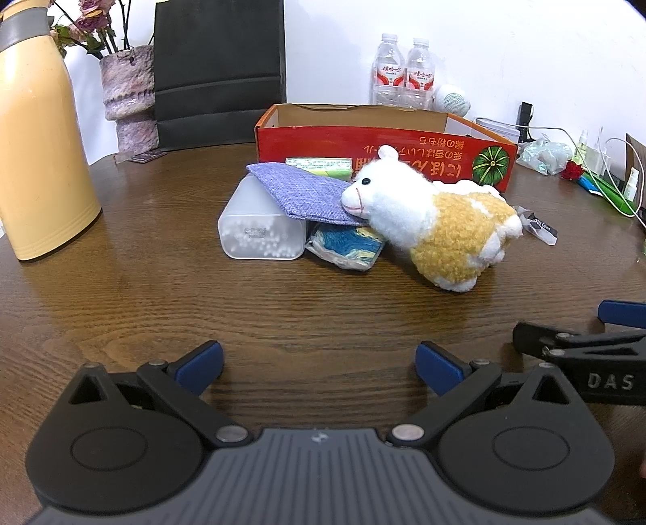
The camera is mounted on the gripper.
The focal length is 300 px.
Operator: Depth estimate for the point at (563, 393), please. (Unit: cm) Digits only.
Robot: 6.3
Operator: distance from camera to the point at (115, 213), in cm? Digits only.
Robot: 30.3
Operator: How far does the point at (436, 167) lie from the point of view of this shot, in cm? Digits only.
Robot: 32.2
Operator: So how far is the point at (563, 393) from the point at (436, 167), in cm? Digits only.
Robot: 31.0
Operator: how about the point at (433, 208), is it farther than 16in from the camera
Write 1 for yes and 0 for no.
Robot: 0
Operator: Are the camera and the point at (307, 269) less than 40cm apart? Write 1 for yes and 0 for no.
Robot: 1
